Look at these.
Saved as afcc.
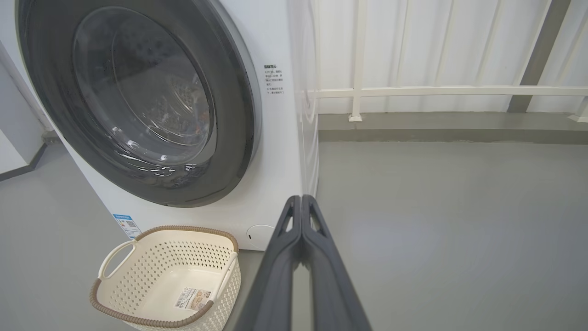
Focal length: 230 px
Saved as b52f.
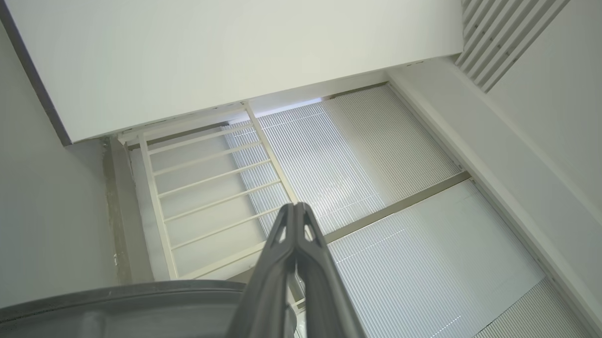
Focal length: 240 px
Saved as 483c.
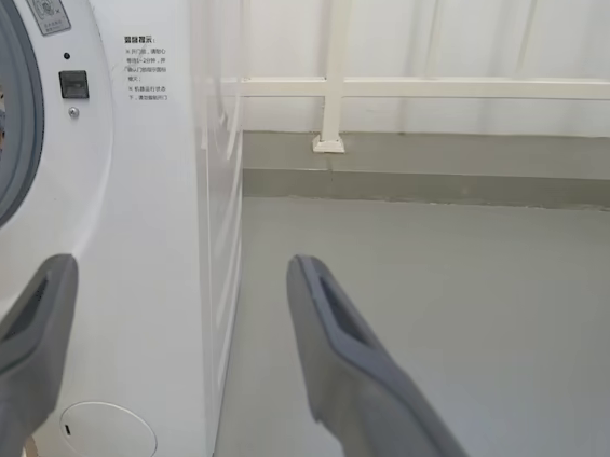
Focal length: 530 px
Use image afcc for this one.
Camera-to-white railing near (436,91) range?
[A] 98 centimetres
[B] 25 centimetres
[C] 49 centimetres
A
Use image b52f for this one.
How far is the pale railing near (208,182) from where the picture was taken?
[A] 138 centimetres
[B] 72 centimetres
A
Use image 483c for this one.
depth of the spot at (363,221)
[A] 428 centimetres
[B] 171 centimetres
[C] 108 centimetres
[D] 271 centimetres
C
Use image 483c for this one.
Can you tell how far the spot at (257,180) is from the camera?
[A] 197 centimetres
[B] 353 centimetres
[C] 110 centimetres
C
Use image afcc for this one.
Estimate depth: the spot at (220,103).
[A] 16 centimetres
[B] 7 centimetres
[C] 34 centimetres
C
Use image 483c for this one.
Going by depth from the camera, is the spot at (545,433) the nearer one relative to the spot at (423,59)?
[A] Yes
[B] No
A
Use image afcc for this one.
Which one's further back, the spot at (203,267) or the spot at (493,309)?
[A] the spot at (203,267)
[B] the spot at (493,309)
A
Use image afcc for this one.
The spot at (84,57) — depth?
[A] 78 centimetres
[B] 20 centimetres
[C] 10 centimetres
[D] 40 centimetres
D
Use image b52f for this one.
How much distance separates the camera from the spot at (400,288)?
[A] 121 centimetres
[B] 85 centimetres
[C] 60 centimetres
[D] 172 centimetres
A
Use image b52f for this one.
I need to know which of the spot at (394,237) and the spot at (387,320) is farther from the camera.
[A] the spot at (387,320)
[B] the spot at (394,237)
B
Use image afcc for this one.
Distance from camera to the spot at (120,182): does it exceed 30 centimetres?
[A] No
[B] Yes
B
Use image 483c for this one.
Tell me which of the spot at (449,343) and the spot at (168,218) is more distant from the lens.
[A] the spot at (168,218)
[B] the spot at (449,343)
B
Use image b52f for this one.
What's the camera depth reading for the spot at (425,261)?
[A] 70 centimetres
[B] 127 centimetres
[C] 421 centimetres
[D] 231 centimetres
B
